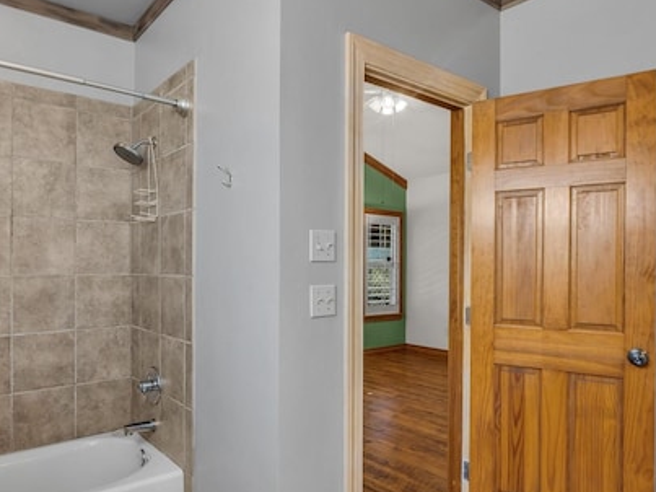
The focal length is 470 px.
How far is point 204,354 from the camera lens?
79.4 inches

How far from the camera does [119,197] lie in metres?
2.69

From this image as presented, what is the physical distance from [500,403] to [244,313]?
125 cm

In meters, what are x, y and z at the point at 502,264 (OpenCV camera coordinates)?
(0.79, 0.09, 2.18)

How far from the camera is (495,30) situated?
2476 millimetres

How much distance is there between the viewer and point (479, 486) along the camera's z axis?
2.18 metres

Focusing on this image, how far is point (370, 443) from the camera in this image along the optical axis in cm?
341

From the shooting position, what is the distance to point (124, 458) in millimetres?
2447

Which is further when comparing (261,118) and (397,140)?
(397,140)

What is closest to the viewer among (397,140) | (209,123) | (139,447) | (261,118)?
(261,118)

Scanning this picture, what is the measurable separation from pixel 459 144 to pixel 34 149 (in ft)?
7.10

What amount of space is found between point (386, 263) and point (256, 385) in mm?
5824

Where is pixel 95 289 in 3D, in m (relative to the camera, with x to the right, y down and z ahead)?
(-1.30, 0.24, 2.58)

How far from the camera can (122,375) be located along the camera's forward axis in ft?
8.69

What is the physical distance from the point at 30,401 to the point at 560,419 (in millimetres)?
2554

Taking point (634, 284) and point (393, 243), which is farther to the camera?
point (393, 243)

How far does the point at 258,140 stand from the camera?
5.72 ft

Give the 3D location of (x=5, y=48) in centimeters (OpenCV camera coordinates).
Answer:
(-162, -99, 240)

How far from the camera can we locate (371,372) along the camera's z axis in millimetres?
5927

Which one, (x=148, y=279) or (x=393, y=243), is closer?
(x=148, y=279)

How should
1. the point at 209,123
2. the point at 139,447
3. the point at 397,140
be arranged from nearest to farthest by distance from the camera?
the point at 209,123, the point at 139,447, the point at 397,140

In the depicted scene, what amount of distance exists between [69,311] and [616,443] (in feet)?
8.72

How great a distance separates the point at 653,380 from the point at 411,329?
5.63 meters
